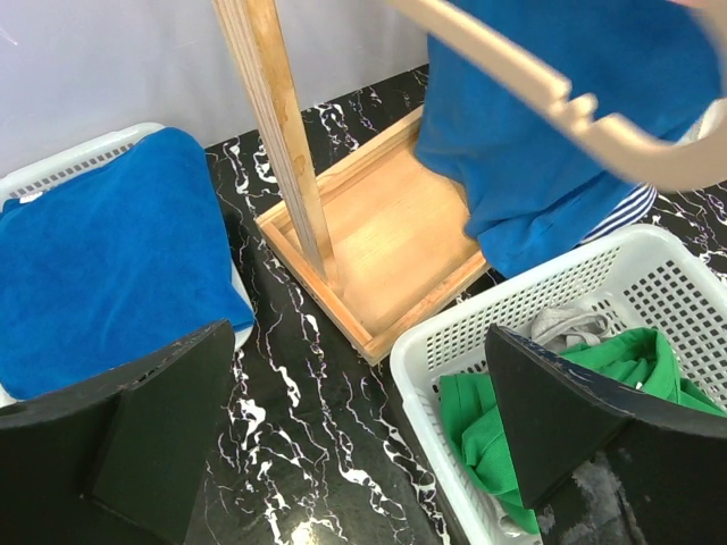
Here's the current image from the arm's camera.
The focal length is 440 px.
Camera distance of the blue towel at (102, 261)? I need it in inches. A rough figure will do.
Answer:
approx. 19 inches
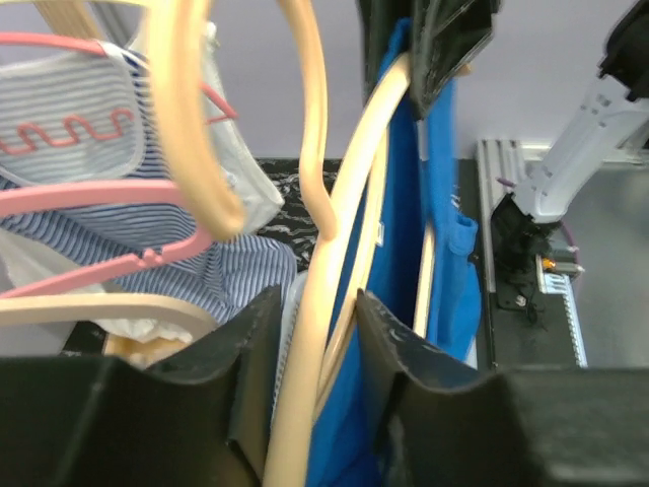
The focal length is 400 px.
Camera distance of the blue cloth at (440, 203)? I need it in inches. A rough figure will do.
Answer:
approx. 9 inches
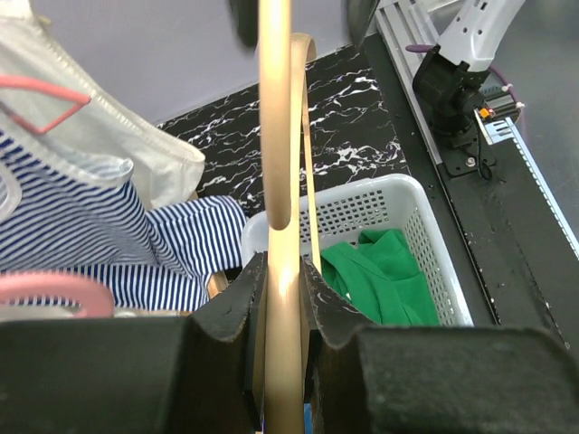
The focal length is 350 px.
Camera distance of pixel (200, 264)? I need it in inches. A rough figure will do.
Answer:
approx. 23 inches
